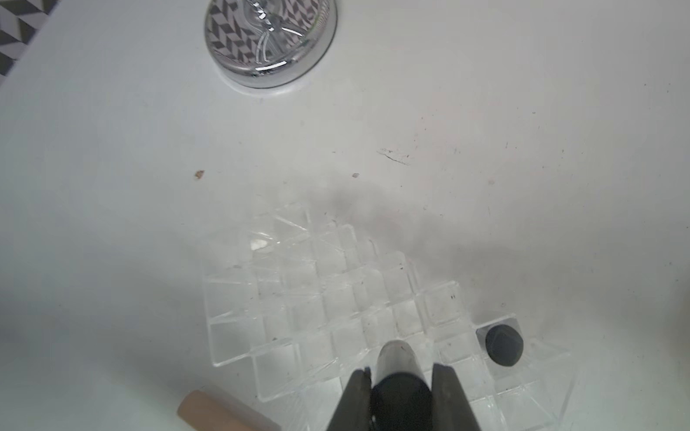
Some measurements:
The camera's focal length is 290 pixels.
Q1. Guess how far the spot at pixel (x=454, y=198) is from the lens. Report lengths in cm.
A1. I'd say 25.4 cm.

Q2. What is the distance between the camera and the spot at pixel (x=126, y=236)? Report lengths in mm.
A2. I'd estimate 334 mm.

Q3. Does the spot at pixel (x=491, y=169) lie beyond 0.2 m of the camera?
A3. Yes

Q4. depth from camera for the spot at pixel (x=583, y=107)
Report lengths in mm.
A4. Its depth is about 244 mm.

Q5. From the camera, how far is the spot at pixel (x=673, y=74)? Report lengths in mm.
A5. The depth is 229 mm.

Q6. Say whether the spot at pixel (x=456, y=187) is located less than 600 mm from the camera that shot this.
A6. Yes

